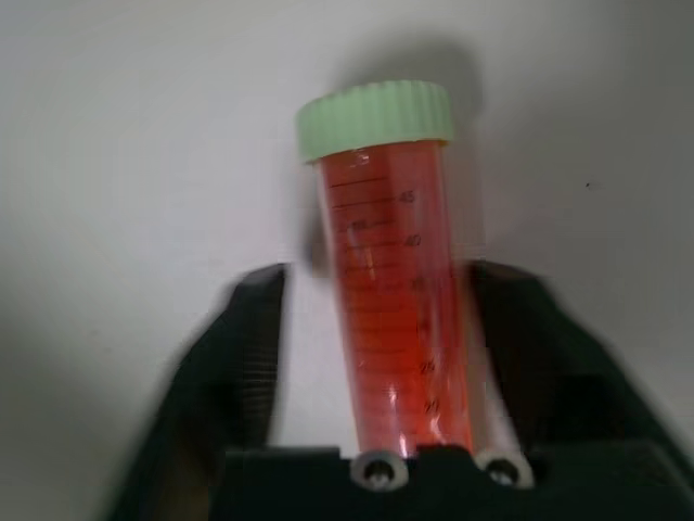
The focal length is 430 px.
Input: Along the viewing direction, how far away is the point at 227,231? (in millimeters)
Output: 121 millimeters
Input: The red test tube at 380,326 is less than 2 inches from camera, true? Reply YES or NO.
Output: NO
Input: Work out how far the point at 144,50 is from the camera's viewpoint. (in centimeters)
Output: 11.7 centimeters
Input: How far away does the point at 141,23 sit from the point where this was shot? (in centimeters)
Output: 11.6 centimeters
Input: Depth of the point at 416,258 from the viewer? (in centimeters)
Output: 8.9 centimeters
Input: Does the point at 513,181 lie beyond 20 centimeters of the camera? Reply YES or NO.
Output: NO
